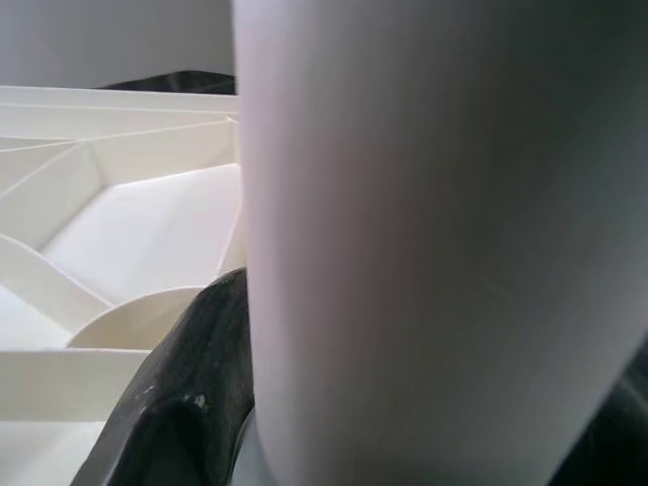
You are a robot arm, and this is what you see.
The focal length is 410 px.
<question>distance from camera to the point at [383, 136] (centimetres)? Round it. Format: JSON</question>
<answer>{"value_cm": 5}</answer>
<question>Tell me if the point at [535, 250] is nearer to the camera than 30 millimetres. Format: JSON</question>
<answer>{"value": false}</answer>
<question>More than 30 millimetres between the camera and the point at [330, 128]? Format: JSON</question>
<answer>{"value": true}</answer>
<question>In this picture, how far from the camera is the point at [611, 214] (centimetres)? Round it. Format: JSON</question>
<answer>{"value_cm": 6}</answer>
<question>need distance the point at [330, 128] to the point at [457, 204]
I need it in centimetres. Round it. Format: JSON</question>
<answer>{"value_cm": 2}</answer>
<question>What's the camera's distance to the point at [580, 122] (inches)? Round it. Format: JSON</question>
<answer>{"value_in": 2}</answer>
